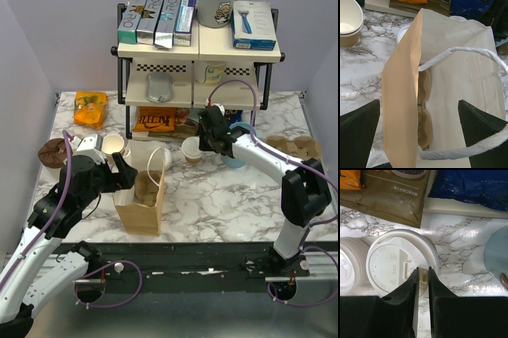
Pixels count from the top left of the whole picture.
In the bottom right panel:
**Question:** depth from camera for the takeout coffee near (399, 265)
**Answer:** 159 mm

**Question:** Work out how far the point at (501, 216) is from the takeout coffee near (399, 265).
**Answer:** 164 mm

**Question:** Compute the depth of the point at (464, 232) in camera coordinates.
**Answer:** 237 mm

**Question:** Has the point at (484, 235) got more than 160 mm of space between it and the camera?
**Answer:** yes

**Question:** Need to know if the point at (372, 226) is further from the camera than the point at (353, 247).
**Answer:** yes

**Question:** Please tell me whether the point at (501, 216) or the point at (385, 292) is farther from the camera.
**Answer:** the point at (501, 216)

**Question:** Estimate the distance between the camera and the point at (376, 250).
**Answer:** 160 mm

